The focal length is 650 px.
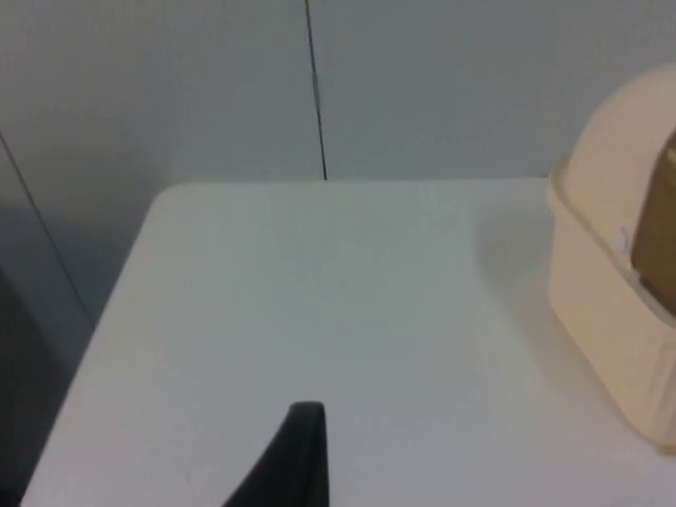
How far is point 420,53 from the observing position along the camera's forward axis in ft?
2.318

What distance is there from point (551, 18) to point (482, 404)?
40.3cm

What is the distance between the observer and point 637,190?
18.00 inches

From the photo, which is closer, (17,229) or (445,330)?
(445,330)

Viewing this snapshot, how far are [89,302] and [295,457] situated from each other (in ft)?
3.241

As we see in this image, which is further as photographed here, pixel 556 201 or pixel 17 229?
pixel 17 229

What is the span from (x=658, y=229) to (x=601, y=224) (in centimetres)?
5.9

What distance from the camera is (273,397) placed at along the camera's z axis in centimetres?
57.5

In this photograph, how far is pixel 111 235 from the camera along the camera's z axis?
0.906 m

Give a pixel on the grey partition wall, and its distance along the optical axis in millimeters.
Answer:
(317, 85), 738 millimeters

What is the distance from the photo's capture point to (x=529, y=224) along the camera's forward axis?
29.00 inches

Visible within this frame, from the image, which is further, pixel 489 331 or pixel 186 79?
pixel 186 79

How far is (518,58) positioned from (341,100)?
19.9cm

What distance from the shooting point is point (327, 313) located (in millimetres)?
649

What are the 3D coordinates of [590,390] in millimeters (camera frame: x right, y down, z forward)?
(214, 108, 561)

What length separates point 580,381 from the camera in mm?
569

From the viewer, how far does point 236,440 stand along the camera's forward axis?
1.784 ft

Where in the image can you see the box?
[618, 306]

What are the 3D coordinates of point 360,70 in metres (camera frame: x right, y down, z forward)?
(0.020, -0.217, 0.724)
